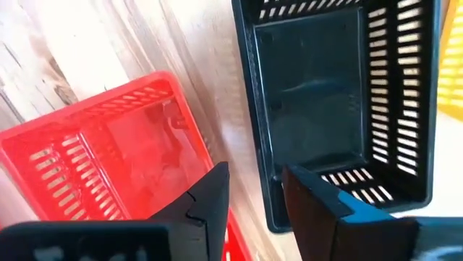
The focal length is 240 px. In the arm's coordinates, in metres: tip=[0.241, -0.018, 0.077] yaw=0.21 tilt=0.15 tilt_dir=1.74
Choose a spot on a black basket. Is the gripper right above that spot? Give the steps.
Black basket: at (340, 56)
Where the gripper would land: (246, 130)
Gap right in the picture: about 0.074 m
Gap up in the picture: about 0.060 m
Picture right, in the arm's axes = (cos(yaw), sin(yaw)) = (cos(0.21), sin(0.21)) = (0.978, 0.208)
Picture up, in the arm's axes = (-sin(yaw), cos(yaw)) = (-0.208, 0.978)
Move = gap right * picture right + gap up * picture up = 0.074 * (0.978, 0.208) + 0.060 * (-0.208, 0.978) = (0.060, 0.074) m
Target = tip + move = (0.241, -0.018) + (0.060, 0.074) = (0.301, 0.056) m
Distance to move = sqrt(0.060^2 + 0.074^2) = 0.095 m
Lined up (within 0.02 m)? 0.095 >= 0.02, so no
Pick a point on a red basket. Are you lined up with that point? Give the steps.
Red basket: at (102, 160)
Where the gripper would land: (246, 130)
Gap right in the picture: about -0.122 m
Gap up in the picture: about -0.023 m
Picture right, in the arm's axes = (cos(yaw), sin(yaw)) = (cos(0.21), sin(0.21)) = (0.978, 0.208)
Picture up, in the arm's axes = (-sin(yaw), cos(yaw)) = (-0.208, 0.978)
Move = gap right * picture right + gap up * picture up = -0.122 * (0.978, 0.208) + (-0.023) * (-0.208, 0.978) = (-0.115, -0.048) m
Target = tip + move = (0.241, -0.018) + (-0.115, -0.048) = (0.126, -0.066) m
Distance to move = sqrt((-0.115)^2 + (-0.048)^2) = 0.125 m
Lined up (within 0.02 m)? 0.125 >= 0.02, so no
